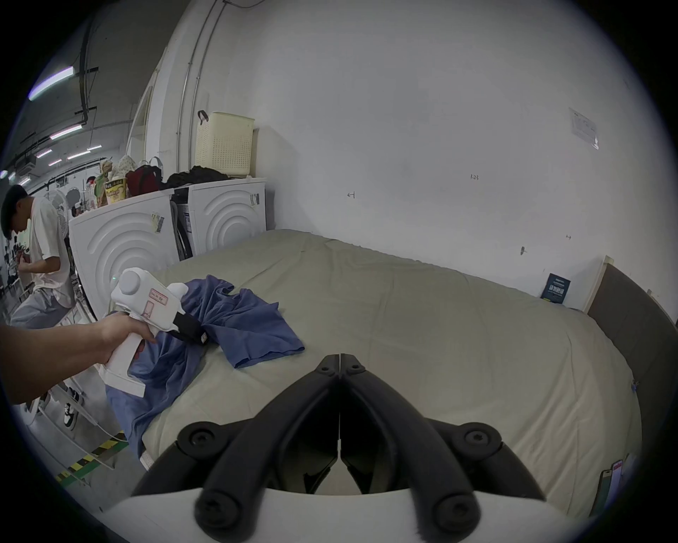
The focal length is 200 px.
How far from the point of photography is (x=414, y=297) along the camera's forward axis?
2.040 ft

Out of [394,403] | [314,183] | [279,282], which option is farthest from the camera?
[314,183]

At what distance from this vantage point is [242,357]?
342 millimetres

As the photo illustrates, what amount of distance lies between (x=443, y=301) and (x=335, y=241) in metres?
0.672

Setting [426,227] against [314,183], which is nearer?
[426,227]

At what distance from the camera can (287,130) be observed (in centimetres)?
113.1

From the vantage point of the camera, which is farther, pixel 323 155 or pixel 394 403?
pixel 323 155

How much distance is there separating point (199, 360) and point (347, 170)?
110.5 centimetres

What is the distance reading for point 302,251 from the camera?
919 mm

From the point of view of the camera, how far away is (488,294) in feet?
2.200

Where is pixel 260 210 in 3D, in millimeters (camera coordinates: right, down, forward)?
(-534, -416, 1259)

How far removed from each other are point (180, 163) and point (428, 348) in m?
2.132

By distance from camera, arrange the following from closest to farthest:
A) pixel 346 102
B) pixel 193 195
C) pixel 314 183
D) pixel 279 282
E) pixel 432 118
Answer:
pixel 279 282, pixel 432 118, pixel 193 195, pixel 346 102, pixel 314 183

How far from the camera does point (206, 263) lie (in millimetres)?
731

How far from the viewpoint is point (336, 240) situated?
3.768 ft

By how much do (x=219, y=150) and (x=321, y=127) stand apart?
694 mm

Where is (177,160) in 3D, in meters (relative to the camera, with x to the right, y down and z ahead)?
(-1.418, -0.972, 1.196)

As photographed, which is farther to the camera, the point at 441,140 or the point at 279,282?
the point at 441,140

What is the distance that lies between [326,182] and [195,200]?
759 mm

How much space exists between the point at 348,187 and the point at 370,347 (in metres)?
0.936

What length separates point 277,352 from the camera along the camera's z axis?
379 mm

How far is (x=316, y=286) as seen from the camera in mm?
643

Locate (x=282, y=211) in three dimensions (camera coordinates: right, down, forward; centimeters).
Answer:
(-41.4, -43.8, 139.1)
